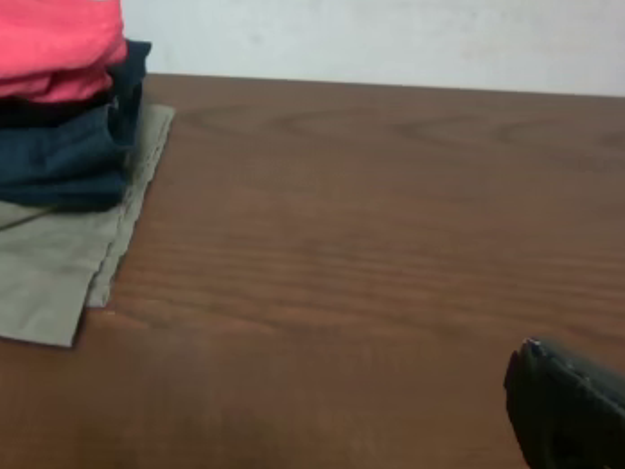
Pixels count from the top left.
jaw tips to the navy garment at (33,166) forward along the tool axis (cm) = 23
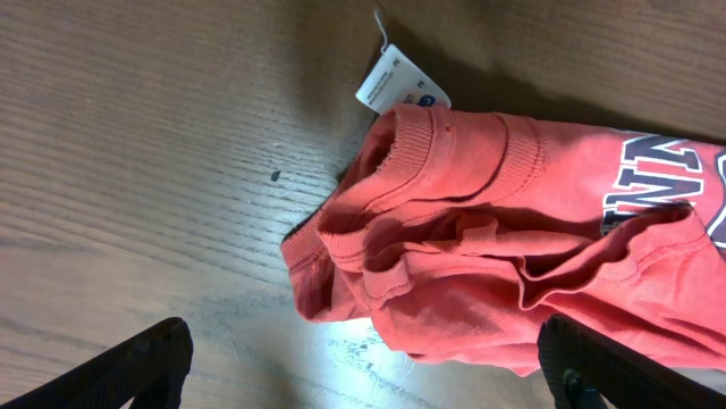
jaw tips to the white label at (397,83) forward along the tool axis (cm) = 11
